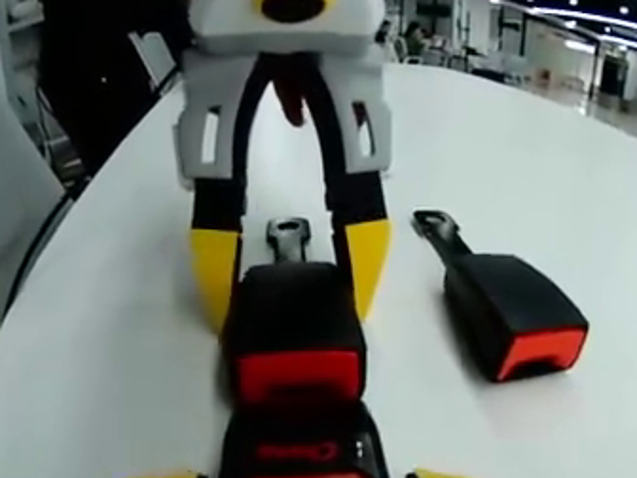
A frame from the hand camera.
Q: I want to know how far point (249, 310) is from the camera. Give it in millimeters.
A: around 148 millimeters
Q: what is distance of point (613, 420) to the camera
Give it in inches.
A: around 5.1 inches
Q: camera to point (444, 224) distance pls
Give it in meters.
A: around 0.260 meters
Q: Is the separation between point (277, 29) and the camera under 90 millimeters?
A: no
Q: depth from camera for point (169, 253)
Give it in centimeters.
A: around 23.9 centimeters
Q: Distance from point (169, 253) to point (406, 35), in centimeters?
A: around 617.2 centimeters
